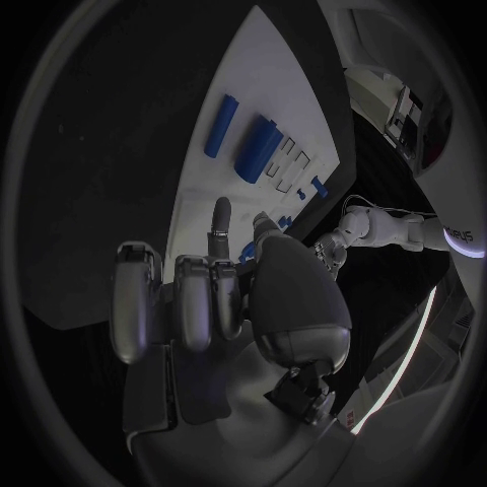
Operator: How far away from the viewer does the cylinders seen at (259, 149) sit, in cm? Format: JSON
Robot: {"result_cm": 13.2}
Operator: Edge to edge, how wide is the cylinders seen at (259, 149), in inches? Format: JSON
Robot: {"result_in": 1.3}
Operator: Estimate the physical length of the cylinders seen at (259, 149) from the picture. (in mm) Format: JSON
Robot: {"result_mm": 61}
